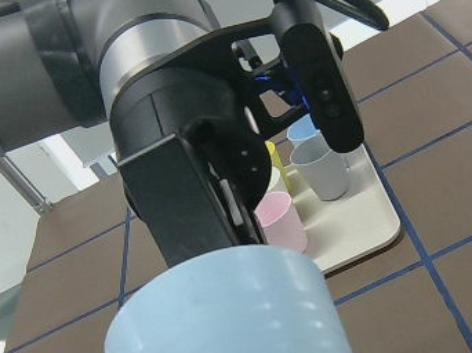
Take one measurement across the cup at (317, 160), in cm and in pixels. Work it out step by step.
Physical size: about 11.4 cm
Edges: (302, 140), (344, 194)
Apparent size = sqrt((344 - 302)^2 + (194 - 140)^2) = 68 px
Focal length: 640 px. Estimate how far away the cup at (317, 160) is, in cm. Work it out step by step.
Distance from the camera = focal length * physical size / apparent size = 640 * 11.4 / 68 = 107.3 cm
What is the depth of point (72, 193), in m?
1.533
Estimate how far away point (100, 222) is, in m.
1.326
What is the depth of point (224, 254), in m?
0.194
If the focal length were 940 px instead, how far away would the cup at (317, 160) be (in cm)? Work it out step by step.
Distance from the camera = focal length * physical size / apparent size = 940 * 11.4 / 68 = 157.6 cm
